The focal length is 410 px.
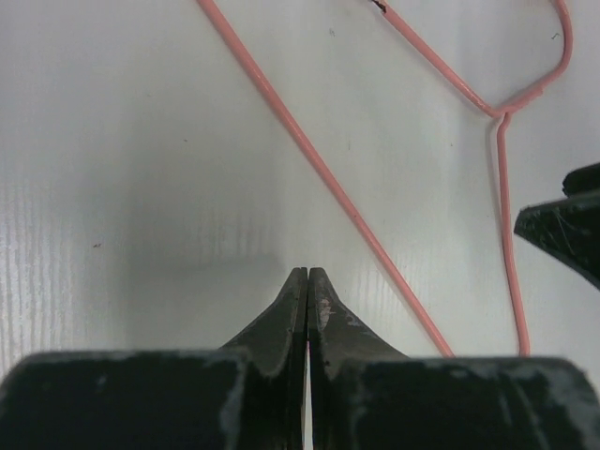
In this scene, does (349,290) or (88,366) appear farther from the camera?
(349,290)

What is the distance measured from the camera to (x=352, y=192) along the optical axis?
18.0 cm

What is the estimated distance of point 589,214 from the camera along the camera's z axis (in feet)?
0.434

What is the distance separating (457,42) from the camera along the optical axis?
0.209 m

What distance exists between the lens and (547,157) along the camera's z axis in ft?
0.794

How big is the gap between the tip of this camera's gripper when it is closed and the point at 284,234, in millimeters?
24

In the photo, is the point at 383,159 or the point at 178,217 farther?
the point at 383,159

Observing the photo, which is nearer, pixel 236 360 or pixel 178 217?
pixel 236 360

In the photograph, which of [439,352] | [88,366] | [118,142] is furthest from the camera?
[439,352]

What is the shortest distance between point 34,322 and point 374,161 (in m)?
0.144

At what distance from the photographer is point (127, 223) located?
0.141 m

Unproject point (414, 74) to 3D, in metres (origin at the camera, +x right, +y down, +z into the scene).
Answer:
(0.056, -0.074, 0.196)

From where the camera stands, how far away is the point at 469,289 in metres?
0.213

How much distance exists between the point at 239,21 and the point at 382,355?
0.455ft

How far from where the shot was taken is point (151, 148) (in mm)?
144

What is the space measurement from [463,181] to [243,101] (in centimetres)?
12.3

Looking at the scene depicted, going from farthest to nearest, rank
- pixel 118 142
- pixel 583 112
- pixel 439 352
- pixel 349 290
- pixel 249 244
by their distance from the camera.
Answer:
pixel 583 112
pixel 439 352
pixel 349 290
pixel 249 244
pixel 118 142

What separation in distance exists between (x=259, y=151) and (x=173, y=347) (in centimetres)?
8.0

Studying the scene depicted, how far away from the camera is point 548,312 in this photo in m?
0.242

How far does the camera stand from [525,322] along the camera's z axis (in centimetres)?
23.3

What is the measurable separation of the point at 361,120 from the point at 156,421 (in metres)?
0.168

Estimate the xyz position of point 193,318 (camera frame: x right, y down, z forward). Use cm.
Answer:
(-3.9, 3.4, 15.0)

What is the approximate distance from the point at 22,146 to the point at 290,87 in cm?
9.7

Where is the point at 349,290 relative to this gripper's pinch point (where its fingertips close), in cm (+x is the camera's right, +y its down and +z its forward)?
(1.9, 1.0, 3.1)

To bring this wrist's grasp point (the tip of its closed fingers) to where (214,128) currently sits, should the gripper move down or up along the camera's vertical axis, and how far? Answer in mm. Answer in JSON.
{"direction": "up", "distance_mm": 55}

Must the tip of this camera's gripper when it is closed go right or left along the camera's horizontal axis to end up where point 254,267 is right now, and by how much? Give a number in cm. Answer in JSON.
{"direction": "left", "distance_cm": 2.1}

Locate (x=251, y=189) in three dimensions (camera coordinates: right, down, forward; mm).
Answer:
(-19, -14, 160)
